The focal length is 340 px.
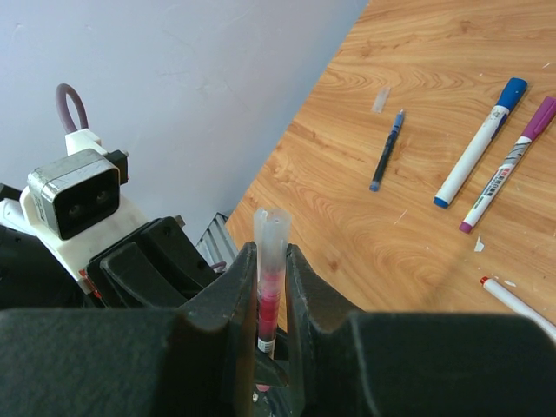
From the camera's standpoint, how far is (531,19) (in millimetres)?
361

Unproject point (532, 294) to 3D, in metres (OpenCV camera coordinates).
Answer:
(0.195, 0.067, 0.254)

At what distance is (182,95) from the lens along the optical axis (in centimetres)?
67.0

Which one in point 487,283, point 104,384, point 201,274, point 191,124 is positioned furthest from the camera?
point 191,124

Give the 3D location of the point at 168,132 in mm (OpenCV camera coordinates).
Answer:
(-217, -151, 687)

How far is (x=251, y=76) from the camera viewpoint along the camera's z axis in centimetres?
70.0

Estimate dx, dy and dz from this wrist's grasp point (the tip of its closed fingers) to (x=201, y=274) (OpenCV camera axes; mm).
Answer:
(-42, 24, 69)

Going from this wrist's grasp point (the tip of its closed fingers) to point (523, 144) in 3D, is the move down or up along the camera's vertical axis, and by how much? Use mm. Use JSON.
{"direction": "up", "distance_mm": 75}

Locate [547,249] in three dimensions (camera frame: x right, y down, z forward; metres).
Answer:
(0.211, 0.034, 0.259)

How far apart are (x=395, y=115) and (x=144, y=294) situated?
0.40 meters

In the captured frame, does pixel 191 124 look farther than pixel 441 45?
Yes

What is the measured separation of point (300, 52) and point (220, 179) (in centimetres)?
32.3

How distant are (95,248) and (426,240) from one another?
0.981ft

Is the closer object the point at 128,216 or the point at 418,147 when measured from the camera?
the point at 128,216

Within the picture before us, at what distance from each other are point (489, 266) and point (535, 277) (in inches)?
1.34

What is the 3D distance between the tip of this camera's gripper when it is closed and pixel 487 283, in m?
0.22

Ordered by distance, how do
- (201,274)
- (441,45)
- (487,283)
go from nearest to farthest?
(201,274) < (487,283) < (441,45)

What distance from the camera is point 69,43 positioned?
573mm

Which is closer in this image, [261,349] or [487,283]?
[261,349]

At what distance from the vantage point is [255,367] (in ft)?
0.60

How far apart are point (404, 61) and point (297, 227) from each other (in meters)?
0.29

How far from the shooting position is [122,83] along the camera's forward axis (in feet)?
2.05

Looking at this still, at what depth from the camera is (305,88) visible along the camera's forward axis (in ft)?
2.45

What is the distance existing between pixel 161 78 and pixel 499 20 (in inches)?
21.44

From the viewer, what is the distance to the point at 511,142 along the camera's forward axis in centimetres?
31.8

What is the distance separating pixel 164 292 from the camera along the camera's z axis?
0.20 metres

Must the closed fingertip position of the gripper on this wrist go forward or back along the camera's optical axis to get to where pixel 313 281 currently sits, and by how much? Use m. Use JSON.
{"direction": "back", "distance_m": 0.049}
